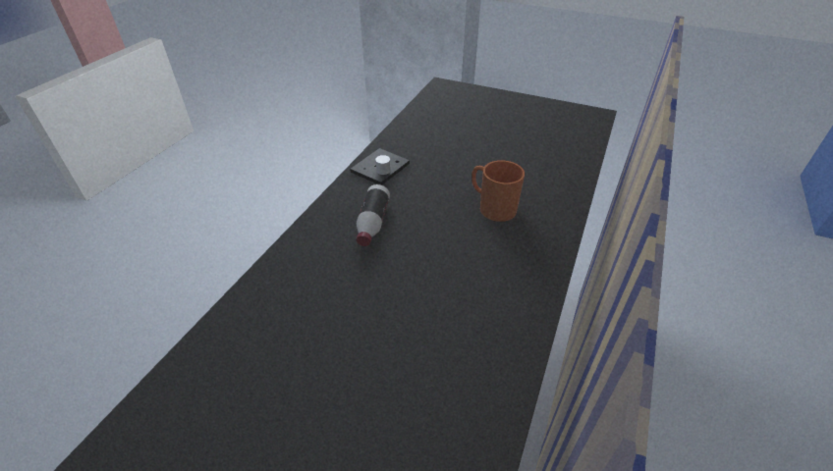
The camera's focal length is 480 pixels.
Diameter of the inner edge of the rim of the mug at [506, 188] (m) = 0.082
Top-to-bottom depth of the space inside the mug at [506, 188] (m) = 0.100
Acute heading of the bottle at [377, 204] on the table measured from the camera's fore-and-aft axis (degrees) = 8
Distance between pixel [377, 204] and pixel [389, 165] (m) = 0.182
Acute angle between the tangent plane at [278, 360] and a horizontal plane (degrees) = 0
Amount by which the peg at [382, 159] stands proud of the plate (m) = 0.034
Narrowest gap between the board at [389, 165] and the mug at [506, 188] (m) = 0.202
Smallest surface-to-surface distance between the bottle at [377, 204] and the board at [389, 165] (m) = 0.068
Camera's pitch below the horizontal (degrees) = 42
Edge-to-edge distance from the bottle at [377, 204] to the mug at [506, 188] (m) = 0.195
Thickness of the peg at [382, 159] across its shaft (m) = 0.035
